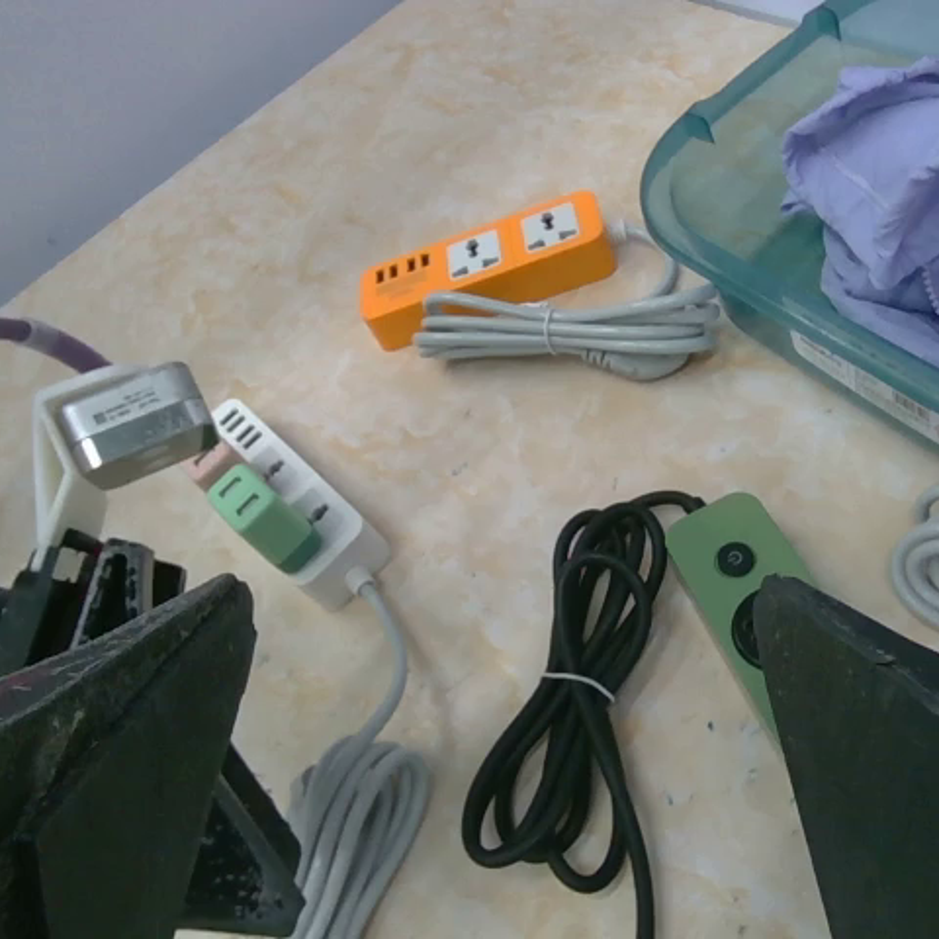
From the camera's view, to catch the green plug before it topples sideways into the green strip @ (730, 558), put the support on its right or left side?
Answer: right
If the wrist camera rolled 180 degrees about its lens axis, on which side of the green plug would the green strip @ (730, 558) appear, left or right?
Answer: left
